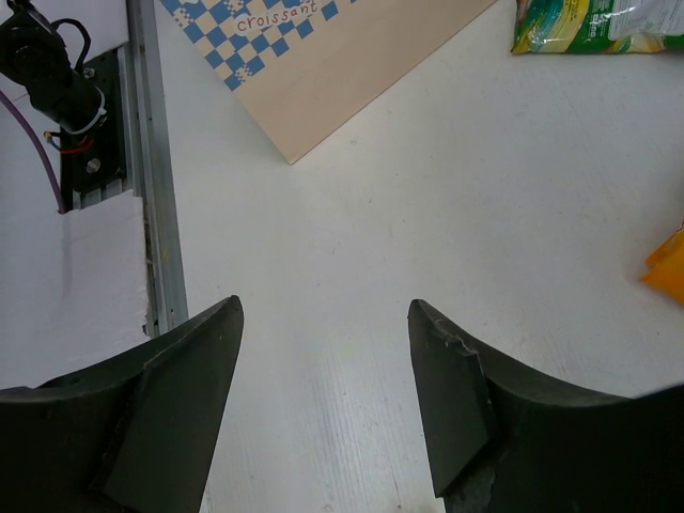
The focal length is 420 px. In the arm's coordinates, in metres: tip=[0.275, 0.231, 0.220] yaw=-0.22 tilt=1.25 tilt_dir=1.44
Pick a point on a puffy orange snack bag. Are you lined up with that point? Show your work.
Puffy orange snack bag: pixel (666, 262)
Going straight down, the gripper lands at: (399, 368)
Offset right in the image ≈ 0.179 m
Offset up in the image ≈ 0.056 m
Image right, in the arm's axes = (cos(yaw), sin(yaw)) = (cos(-0.22), sin(-0.22)) = (0.976, -0.218)
Image up, in the arm's axes = (-sin(yaw), cos(yaw)) = (0.218, 0.976)
Move = offset right * image right + offset up * image up = 0.179 * (0.976, -0.218) + 0.056 * (0.218, 0.976) = (0.187, 0.016) m
Goal = tip + move = (0.275, 0.231) + (0.187, 0.016) = (0.462, 0.247) m
Distance to move = sqrt(0.187^2 + 0.016^2) = 0.188 m
Lined up (within 0.02 m)? 0.188 >= 0.02, so no
